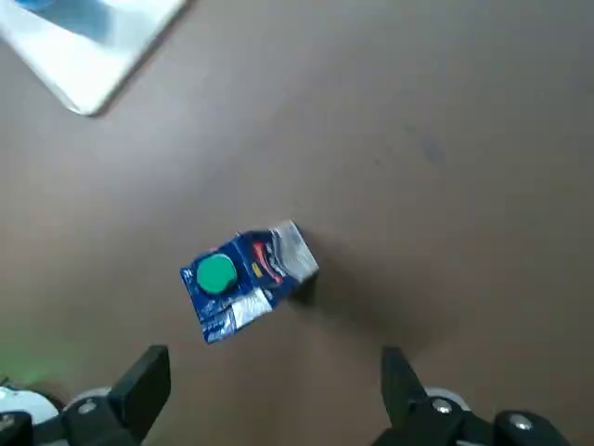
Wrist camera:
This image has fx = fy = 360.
[INFO] lateral correction for the blue milk carton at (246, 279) (cm): left 3.6
[INFO] the blue milk carton forward distance from tips along the tool axis (cm): 15.2
